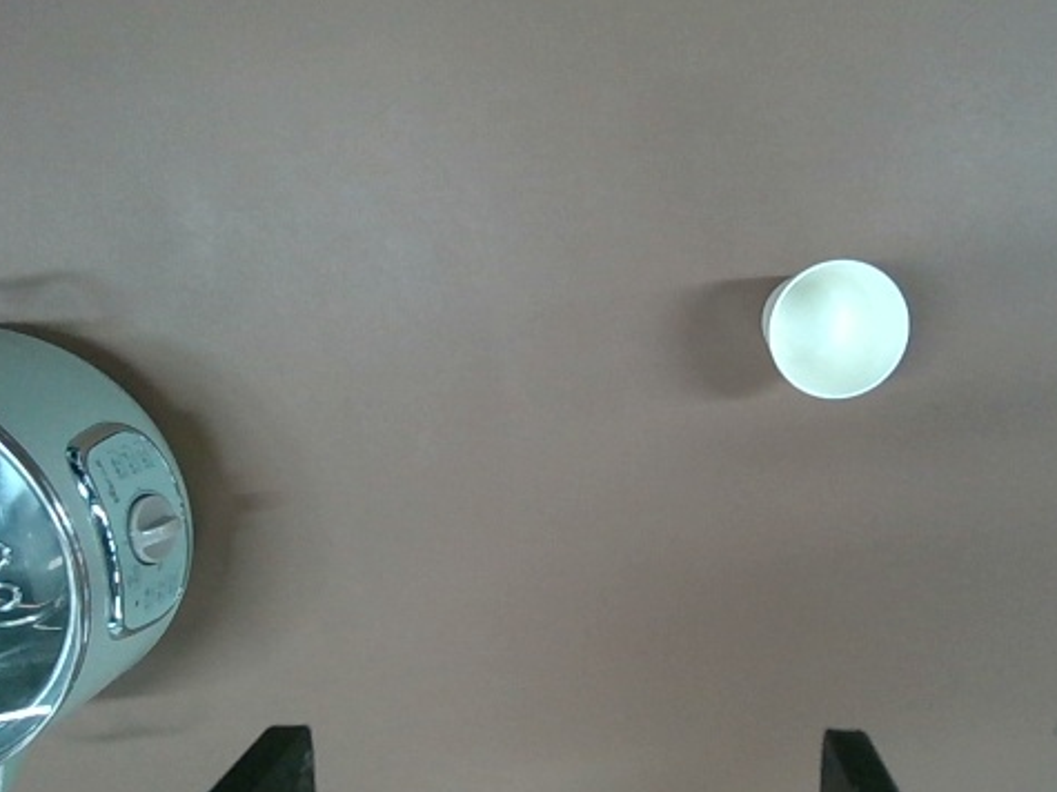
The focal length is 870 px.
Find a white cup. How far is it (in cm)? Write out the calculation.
Location: (833, 319)
Endpoints: (774, 361), (901, 298)
Apparent span = sqrt((901 - 774)**2 + (361 - 298)**2) = 142 px
Real span ~ 8.0 cm
Depth = focal length * real span / apparent span = 870 * 8.0 / 142 = 49.0 cm
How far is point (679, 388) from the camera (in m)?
0.565
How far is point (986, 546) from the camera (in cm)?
59.2
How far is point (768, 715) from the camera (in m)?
0.616
